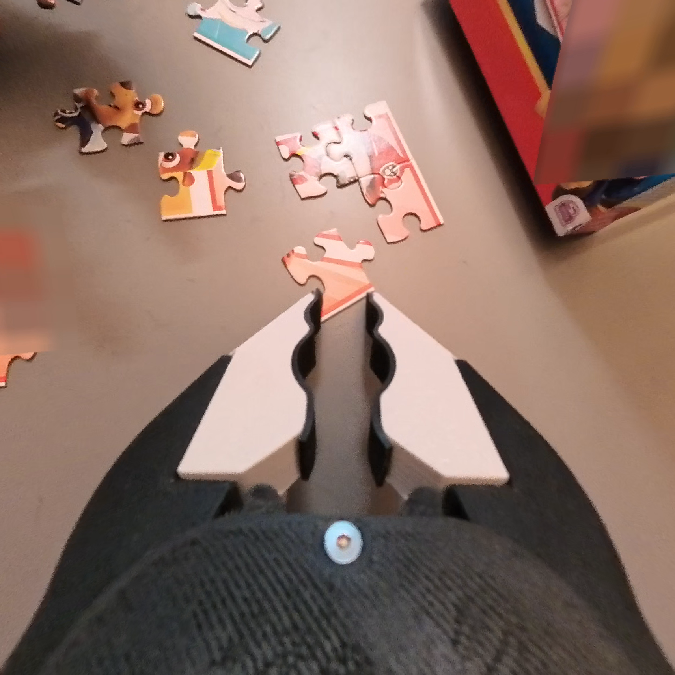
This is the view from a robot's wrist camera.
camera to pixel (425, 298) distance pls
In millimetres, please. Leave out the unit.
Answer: 160
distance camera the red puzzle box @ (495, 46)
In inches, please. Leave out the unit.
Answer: 5.9
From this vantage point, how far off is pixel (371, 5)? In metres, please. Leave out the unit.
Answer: 0.182
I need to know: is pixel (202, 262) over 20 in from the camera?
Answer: no
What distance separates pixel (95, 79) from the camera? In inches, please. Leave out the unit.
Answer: 6.8
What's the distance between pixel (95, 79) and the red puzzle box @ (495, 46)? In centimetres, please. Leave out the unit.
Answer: 21.3
